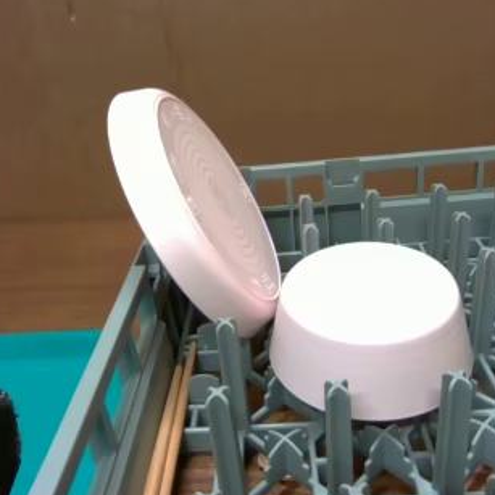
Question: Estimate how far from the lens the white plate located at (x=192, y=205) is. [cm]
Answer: 29.4 centimeters.

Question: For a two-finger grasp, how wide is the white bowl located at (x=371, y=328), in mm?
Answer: 103 millimeters.

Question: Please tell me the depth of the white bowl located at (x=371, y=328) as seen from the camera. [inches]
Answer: 10.3 inches.

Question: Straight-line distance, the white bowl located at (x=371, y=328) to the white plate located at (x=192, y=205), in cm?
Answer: 11.7 centimeters.

